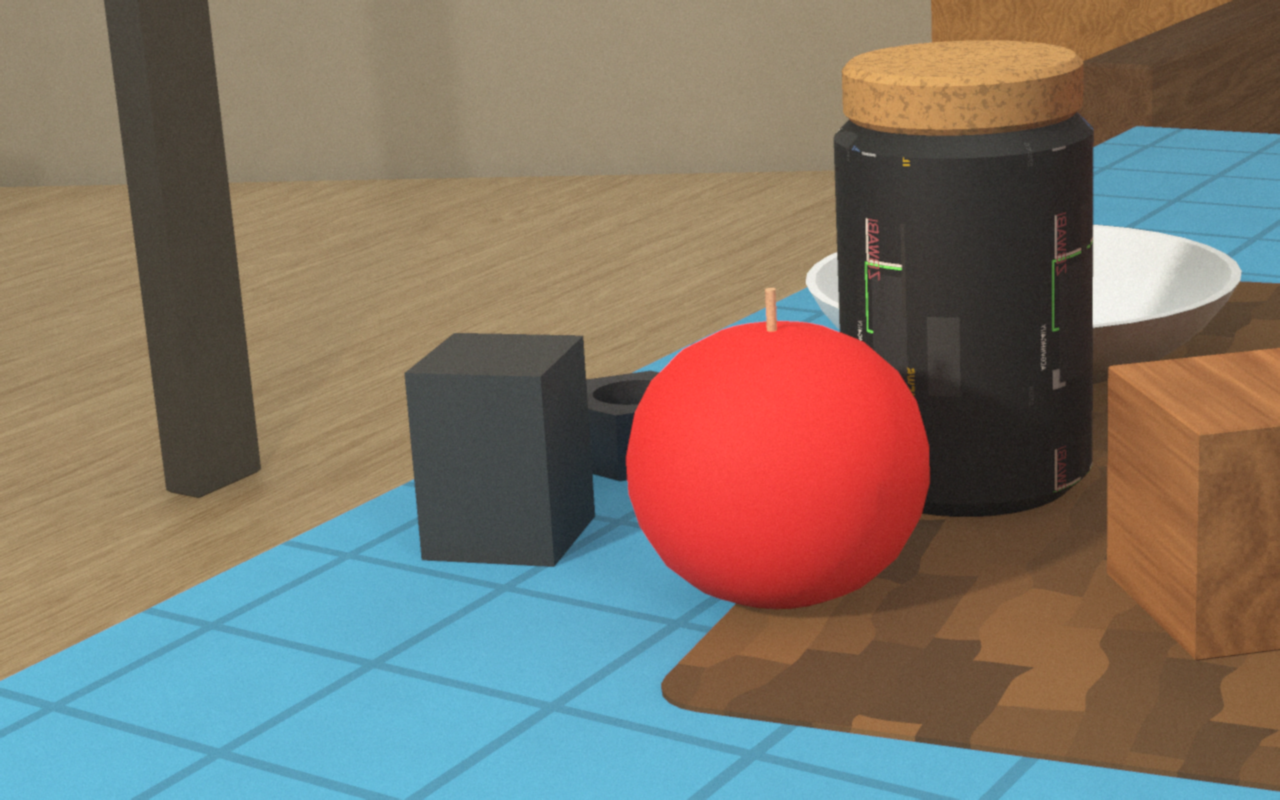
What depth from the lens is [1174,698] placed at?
492 mm

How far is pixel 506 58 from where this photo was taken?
4216 mm

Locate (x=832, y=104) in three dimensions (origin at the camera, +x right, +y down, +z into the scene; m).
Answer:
(0.355, -0.544, 4.135)

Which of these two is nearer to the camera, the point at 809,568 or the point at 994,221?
the point at 809,568

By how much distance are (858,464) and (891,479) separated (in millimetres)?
11

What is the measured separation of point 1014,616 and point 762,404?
83 millimetres

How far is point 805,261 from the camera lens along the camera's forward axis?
352.4 cm

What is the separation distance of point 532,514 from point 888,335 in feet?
0.345

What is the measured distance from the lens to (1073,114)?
58.7 centimetres

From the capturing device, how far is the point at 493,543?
1.948 feet

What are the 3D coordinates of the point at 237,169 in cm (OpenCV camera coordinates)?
(-78.5, -45.0, 437.7)

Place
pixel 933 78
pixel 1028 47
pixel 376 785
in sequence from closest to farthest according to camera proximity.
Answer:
pixel 376 785 < pixel 933 78 < pixel 1028 47

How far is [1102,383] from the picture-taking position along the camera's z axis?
712 mm

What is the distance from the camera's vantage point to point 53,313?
3.481 m

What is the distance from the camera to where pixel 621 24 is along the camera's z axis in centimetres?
415.8

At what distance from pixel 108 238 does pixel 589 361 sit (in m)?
1.280
